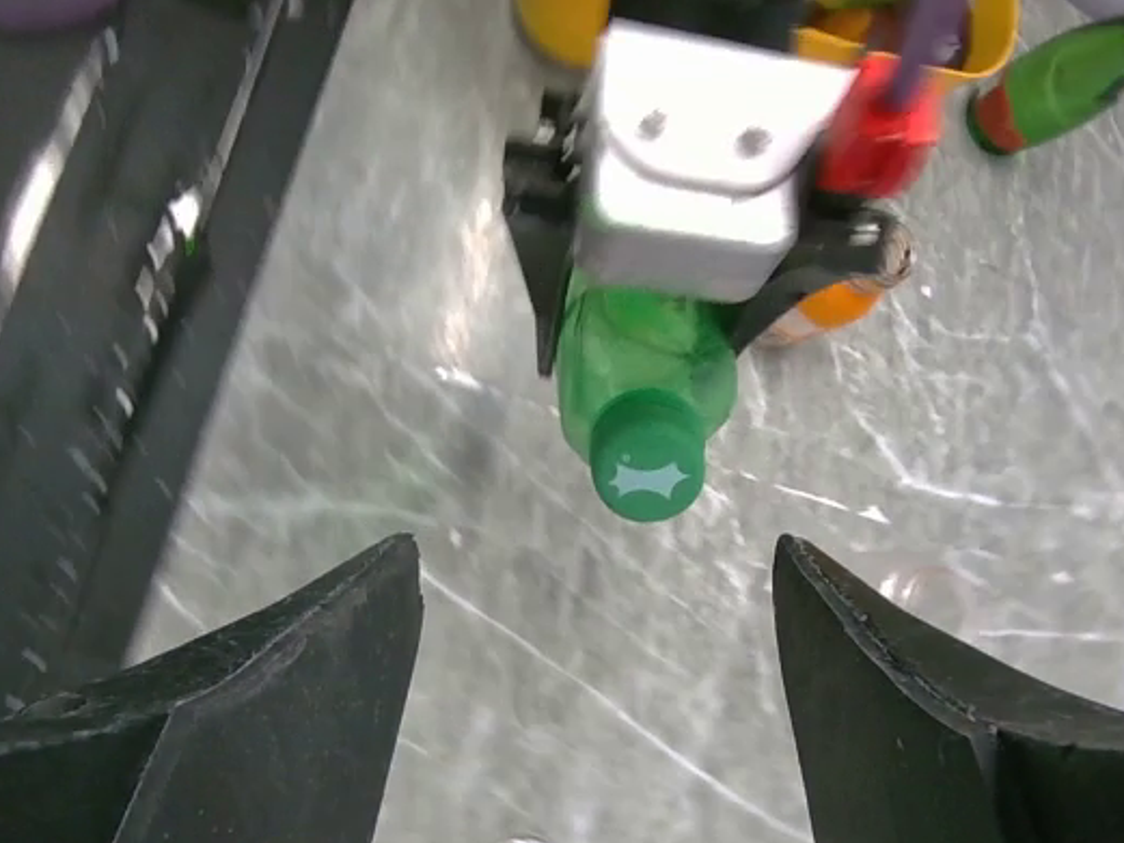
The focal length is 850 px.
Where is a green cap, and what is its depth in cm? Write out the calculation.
Location: (648, 434)
Endpoints: (647, 391), (647, 520)
Apparent size = 520 - 391 = 129 px
True size ~ 3.4 cm
Depth = focal length * true size / apparent size = 850 * 3.4 / 129 = 22.4 cm
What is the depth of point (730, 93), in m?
0.166
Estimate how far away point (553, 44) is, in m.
0.496
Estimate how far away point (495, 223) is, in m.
0.491
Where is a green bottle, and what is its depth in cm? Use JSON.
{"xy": [1071, 78], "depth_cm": 59.7}
